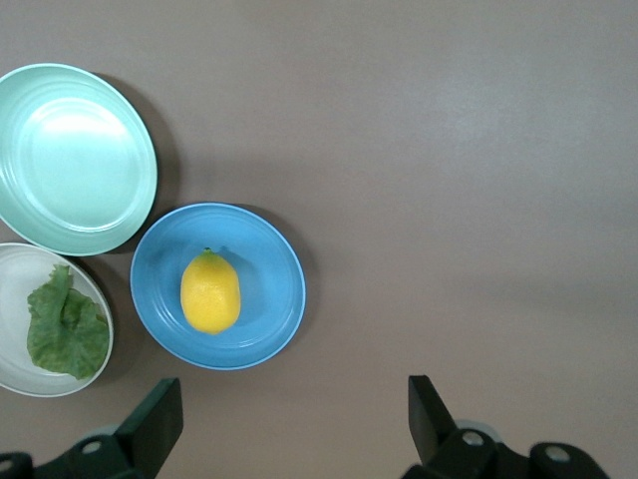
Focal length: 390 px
Query: Next, the distance between point (616, 241) and point (424, 133). (Unit: m) No need to be exact.
Result: 0.24
Query: For point (344, 360) and point (514, 147), whose distance to the camera is larger?
Result: point (344, 360)
Query: depth of point (281, 356)
(Unit: m) No need to be exact.
Result: 0.47
Query: Which object has the greater depth, point (614, 403) or point (424, 133)?
Result: point (614, 403)
Query: What's the distance to point (616, 241) from the camera position (m)? No need to be exact.
Result: 0.42
Query: Camera-to-point (27, 212) range (m)? No need to be exact.
Result: 0.43
Query: Point (281, 356) is how far from point (614, 403) (m)? No need to be exact.
Result: 0.41
